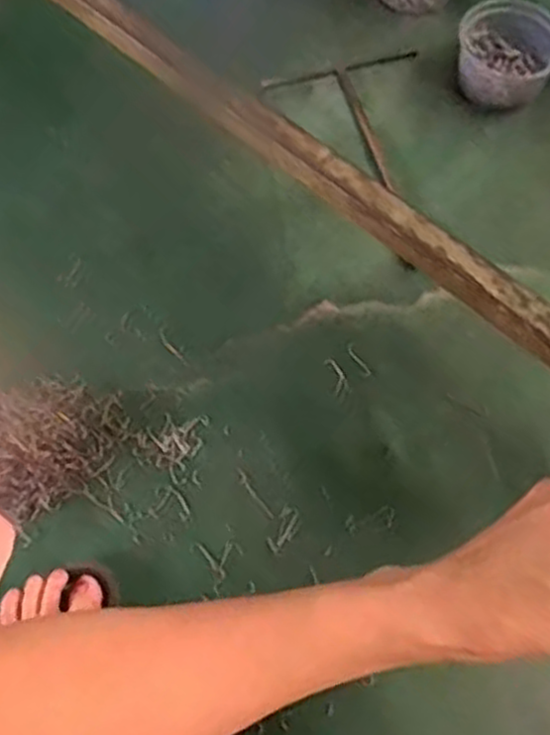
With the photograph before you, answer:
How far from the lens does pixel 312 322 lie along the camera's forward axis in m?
0.774

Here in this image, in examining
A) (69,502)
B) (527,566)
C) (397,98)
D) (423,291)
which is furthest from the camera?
(397,98)

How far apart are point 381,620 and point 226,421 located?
42.9cm

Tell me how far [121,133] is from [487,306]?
1.591ft

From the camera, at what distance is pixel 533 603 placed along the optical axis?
311 millimetres

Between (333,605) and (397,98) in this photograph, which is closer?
(333,605)

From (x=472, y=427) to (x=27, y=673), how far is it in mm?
510

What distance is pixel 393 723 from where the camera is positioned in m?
0.635

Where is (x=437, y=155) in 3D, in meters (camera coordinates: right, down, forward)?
(0.176, -0.230, 0.826)

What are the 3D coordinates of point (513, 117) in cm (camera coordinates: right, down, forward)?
(28.1, -29.4, 89.3)

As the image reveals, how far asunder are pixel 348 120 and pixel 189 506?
1.564ft

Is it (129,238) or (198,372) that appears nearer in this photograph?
(198,372)

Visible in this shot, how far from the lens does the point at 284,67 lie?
2.941 ft

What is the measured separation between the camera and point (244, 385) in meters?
0.749

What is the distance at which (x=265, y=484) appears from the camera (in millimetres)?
712

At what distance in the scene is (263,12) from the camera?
1.000m

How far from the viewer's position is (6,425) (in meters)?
0.674

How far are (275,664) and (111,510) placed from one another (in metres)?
0.408

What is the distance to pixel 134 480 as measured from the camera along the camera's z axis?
2.330ft

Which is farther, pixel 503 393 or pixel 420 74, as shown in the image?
pixel 420 74

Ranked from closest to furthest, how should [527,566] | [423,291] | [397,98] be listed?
[527,566] < [423,291] < [397,98]

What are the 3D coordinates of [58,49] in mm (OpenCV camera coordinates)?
(-258, -379, 908)

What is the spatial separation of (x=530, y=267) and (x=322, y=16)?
425 millimetres
